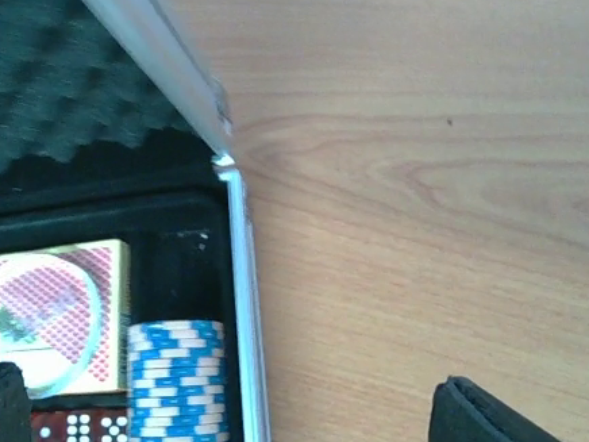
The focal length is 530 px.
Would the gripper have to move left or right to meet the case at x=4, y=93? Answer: Left
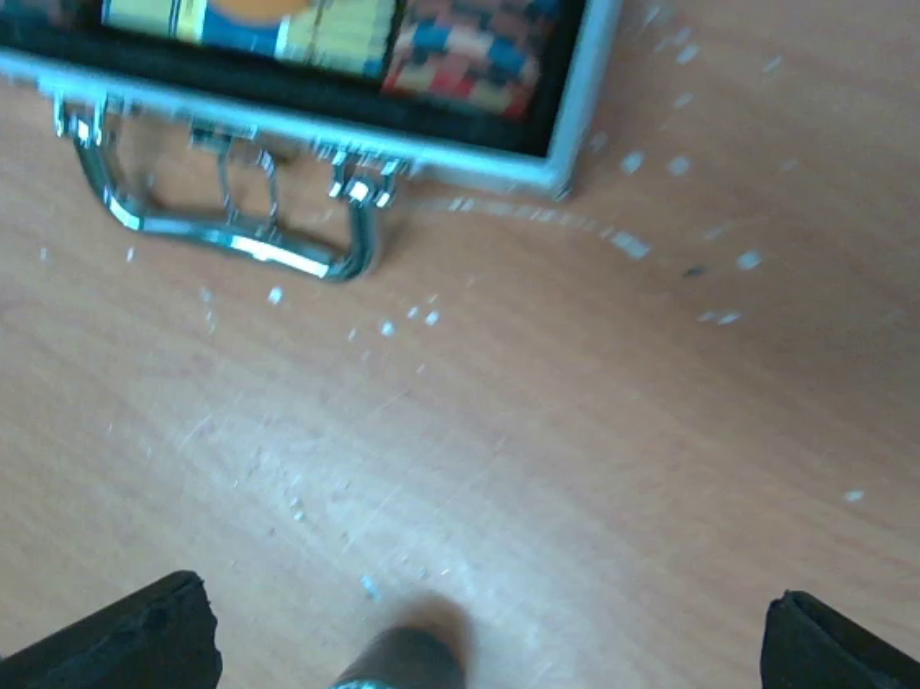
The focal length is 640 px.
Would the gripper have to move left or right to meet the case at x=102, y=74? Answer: Left
